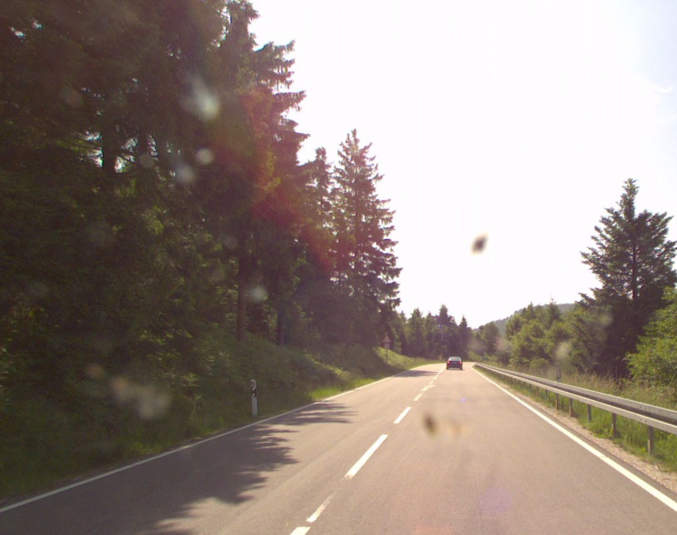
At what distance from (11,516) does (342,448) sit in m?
4.48

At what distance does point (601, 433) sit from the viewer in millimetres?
9576

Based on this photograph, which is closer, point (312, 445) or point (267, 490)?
point (267, 490)

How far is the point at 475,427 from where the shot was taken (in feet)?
36.0

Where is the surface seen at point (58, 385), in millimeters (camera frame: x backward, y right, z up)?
(-13231, -5824, -2590)

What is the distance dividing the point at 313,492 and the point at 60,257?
29.1 ft

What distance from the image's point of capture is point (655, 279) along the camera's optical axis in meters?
33.7

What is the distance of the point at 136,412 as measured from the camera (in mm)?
14056

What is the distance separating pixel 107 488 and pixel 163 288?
8.72 meters

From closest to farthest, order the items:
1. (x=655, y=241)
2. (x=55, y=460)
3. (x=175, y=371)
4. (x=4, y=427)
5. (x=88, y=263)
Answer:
(x=55, y=460), (x=4, y=427), (x=88, y=263), (x=175, y=371), (x=655, y=241)

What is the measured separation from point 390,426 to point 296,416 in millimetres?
3963

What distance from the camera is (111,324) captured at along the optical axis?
13.5 meters

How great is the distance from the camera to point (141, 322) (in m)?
14.6

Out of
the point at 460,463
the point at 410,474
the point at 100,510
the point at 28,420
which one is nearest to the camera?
the point at 100,510

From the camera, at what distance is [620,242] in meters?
31.8

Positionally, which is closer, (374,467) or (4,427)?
(374,467)

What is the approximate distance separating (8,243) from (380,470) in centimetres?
784

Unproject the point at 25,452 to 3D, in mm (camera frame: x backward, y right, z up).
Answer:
(-10037, -4999, -3064)

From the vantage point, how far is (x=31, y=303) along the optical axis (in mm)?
13490

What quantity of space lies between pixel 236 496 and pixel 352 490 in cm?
125

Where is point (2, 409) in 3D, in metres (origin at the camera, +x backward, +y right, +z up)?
(-10.68, -5.62, -2.50)

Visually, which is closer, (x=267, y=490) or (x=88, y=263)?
(x=267, y=490)

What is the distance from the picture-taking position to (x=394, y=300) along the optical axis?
68.5 metres
